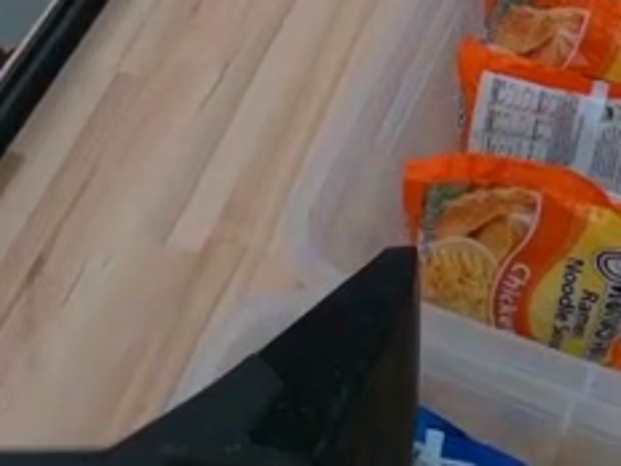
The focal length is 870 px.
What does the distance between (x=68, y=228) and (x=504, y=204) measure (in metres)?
0.299

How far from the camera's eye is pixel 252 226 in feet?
1.775

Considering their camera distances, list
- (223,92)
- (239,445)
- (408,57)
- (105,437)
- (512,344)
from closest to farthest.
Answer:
1. (239,445)
2. (512,344)
3. (408,57)
4. (105,437)
5. (223,92)

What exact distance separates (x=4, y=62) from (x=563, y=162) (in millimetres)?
397

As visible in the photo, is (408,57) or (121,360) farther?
(121,360)

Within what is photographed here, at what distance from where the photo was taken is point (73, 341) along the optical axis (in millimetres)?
531

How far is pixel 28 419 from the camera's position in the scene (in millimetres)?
517

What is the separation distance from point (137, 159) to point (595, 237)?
319mm

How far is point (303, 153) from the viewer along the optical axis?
0.556m

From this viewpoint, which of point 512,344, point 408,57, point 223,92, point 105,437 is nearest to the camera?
point 512,344

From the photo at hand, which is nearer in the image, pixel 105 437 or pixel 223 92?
pixel 105 437

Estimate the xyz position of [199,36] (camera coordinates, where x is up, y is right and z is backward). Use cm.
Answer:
(13.7, -7.5, -61.4)

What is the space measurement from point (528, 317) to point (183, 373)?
210mm

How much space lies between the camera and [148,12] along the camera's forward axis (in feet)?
2.073

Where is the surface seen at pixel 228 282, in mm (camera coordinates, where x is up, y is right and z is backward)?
(-28, -45, -528)

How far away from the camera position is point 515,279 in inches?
15.07

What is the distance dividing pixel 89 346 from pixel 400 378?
0.459 meters

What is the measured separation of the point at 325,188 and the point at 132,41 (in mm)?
304

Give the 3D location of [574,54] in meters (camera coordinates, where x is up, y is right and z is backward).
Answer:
(0.091, 0.135, -0.424)

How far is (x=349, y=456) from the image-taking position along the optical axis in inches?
2.77

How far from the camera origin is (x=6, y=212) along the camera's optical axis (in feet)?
1.896

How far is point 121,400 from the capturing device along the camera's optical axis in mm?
511
